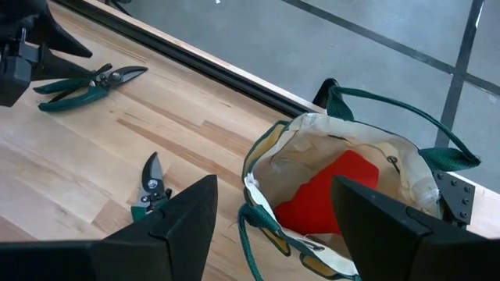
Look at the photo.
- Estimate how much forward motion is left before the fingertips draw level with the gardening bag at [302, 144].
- Estimated 19.0 centimetres.
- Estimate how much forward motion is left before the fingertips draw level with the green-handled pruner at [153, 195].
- Estimated 19.4 centimetres.
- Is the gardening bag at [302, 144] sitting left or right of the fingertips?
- Pretty sure it's right.
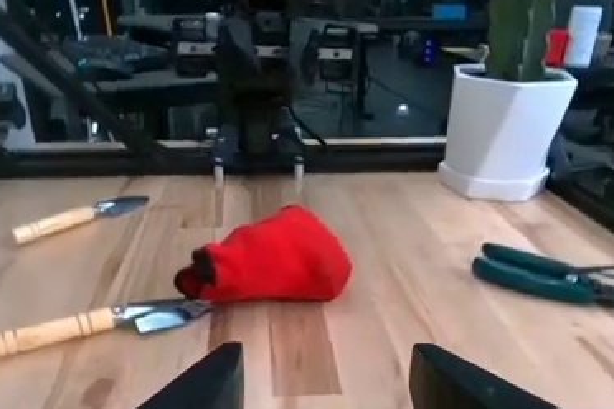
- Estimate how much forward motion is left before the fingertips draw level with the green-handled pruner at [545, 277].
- Estimated 31.3 centimetres.
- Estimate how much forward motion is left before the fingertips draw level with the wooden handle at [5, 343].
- Estimated 22.7 centimetres.
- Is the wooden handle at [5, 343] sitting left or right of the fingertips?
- Pretty sure it's left.
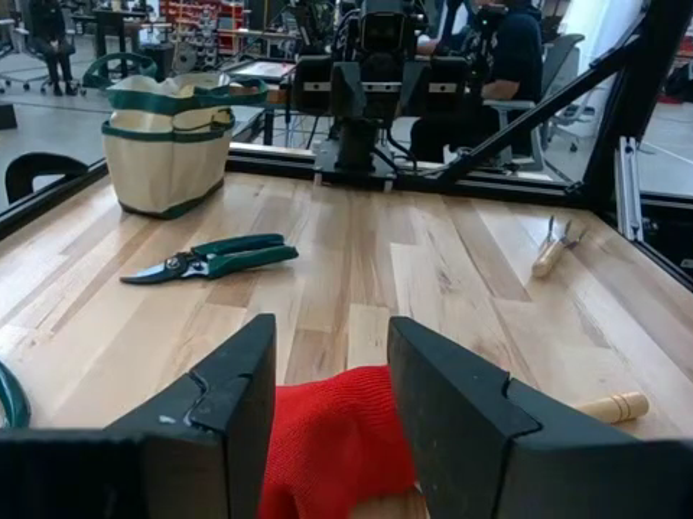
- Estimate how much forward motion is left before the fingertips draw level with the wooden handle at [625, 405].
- Estimated 16.3 centimetres.
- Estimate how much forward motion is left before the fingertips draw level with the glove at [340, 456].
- Estimated 7.6 centimetres.
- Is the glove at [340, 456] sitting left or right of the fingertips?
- Pretty sure it's right.
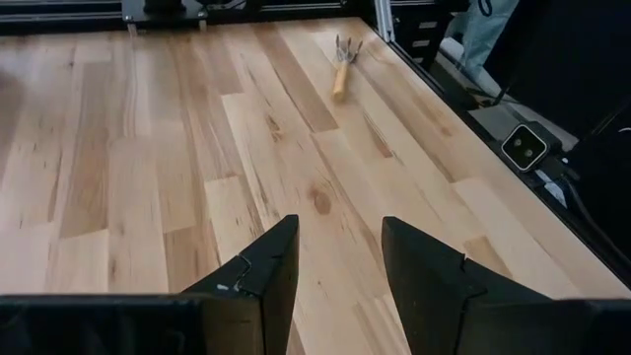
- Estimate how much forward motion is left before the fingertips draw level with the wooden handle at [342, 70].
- Estimated 41.5 centimetres.
